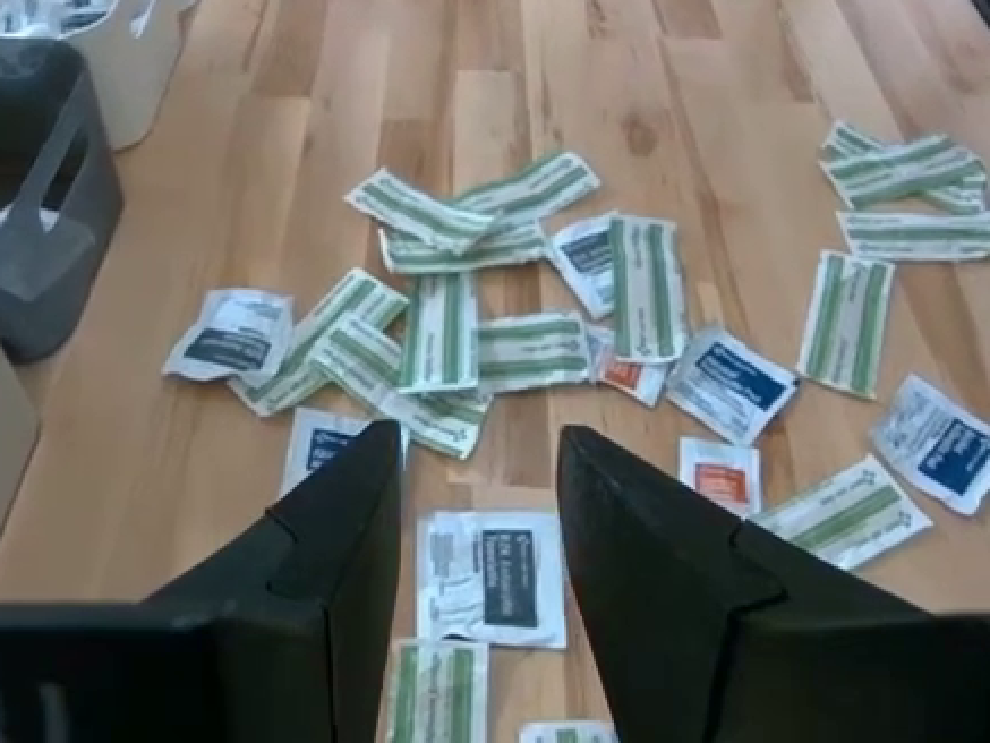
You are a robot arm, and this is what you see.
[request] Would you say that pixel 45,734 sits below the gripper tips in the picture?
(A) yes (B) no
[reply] (A) yes
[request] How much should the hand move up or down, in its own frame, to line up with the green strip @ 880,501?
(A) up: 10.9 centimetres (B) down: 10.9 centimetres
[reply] (B) down: 10.9 centimetres
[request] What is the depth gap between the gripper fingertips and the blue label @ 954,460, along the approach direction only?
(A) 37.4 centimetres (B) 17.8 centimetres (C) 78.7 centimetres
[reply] (B) 17.8 centimetres
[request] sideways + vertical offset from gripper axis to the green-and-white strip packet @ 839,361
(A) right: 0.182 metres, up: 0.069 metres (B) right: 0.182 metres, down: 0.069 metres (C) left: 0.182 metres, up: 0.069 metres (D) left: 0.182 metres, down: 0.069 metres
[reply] (B) right: 0.182 metres, down: 0.069 metres
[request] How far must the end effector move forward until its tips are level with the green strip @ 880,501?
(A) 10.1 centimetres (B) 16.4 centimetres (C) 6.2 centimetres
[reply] (B) 16.4 centimetres
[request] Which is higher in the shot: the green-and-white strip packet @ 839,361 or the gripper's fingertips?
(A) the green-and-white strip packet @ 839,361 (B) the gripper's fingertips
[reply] (A) the green-and-white strip packet @ 839,361
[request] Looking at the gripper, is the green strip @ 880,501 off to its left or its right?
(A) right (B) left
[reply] (A) right
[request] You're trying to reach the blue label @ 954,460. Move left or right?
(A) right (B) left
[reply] (A) right
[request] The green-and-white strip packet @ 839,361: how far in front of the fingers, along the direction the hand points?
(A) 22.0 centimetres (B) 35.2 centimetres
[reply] (A) 22.0 centimetres
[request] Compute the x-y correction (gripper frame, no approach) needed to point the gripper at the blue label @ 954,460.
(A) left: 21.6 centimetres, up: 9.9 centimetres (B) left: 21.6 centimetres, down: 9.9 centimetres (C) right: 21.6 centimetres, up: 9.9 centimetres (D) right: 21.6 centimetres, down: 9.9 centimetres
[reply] (D) right: 21.6 centimetres, down: 9.9 centimetres
